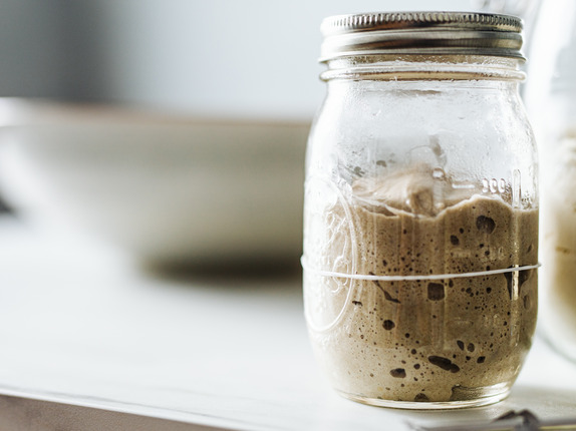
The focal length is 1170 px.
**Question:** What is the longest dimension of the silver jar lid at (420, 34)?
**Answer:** 6.5 cm.

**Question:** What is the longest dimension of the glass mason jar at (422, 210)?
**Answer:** 13.2 cm.

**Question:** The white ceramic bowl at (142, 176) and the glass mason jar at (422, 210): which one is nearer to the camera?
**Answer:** The glass mason jar.

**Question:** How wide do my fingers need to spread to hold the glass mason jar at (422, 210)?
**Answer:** 7.8 cm.

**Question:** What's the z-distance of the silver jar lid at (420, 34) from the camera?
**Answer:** 38.4 cm.

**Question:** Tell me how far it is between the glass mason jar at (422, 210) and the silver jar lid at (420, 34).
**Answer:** 5.8 cm.

